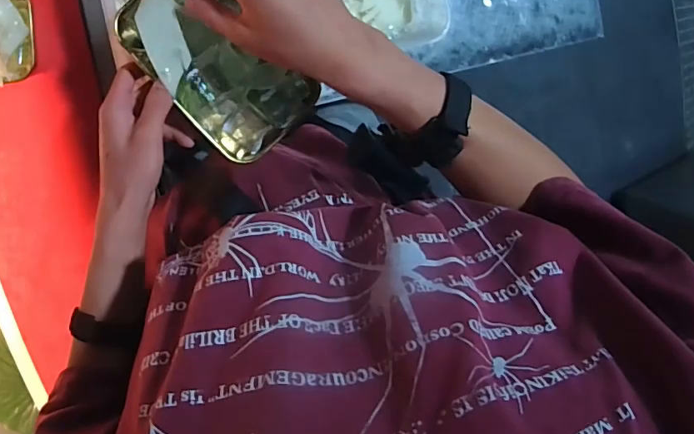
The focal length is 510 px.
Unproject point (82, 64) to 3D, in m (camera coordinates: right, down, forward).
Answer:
(-0.301, -0.173, 0.514)

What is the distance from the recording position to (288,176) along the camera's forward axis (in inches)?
17.54

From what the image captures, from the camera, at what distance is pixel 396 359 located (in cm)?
25.4

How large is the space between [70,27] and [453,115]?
1.445 ft

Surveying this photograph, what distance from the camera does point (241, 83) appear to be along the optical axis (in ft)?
1.381

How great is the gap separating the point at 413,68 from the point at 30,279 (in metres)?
0.521

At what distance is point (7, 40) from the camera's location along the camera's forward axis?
437 millimetres

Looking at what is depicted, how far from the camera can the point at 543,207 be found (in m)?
0.355

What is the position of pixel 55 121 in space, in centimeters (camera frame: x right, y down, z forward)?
(-33.6, -10.6, 52.0)

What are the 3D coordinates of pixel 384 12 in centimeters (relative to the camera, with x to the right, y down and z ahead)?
(5.0, -22.8, 55.4)

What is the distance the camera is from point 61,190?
543 millimetres

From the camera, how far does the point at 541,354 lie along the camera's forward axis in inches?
9.81

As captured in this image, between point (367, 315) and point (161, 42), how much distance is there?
0.852 ft

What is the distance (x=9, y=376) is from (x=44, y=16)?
2.081 ft

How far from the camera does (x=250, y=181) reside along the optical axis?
0.444 m

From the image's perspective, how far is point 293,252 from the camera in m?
0.320

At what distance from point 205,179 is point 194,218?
5.3cm
